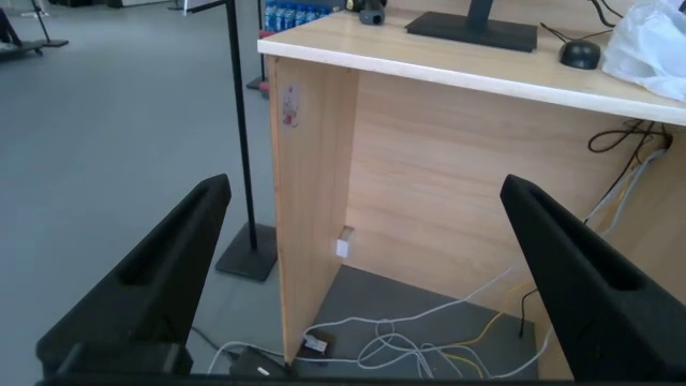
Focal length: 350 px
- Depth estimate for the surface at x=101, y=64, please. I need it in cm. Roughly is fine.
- About 296 cm.
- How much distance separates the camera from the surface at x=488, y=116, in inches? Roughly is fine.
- About 35 in.
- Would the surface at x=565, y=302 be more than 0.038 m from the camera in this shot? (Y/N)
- Y.
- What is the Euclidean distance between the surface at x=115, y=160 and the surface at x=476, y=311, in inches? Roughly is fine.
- About 81 in.
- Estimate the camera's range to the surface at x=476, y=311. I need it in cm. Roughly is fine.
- About 120 cm.
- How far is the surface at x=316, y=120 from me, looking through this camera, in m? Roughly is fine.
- About 0.73 m.
